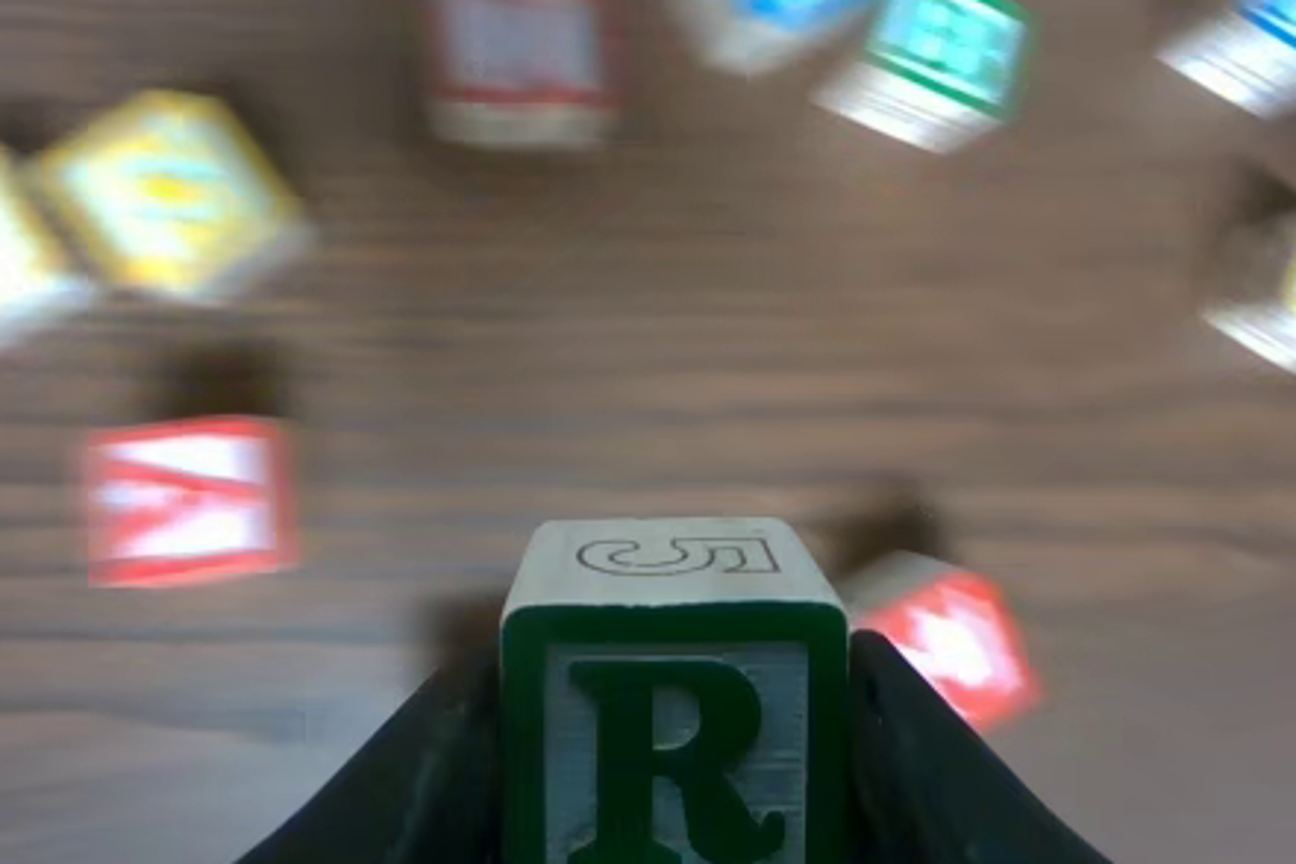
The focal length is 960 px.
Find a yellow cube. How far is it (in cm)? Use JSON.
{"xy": [171, 198], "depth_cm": 18.5}
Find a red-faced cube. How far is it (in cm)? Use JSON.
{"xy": [186, 480], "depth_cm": 18.2}
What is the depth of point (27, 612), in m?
0.201
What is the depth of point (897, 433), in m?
0.246
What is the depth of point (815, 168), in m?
0.247
